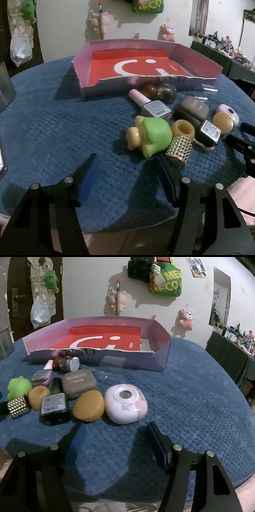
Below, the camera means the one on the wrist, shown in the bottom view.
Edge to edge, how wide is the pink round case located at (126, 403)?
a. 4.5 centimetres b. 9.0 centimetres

a. 4.5 centimetres

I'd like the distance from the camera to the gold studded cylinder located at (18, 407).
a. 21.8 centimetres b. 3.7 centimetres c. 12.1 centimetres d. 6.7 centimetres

c. 12.1 centimetres

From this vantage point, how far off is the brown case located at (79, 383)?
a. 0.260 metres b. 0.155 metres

b. 0.155 metres

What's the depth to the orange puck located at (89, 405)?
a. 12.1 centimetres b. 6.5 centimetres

a. 12.1 centimetres

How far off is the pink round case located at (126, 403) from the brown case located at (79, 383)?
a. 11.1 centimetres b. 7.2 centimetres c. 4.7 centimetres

b. 7.2 centimetres

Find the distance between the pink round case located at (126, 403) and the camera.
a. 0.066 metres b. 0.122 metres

b. 0.122 metres

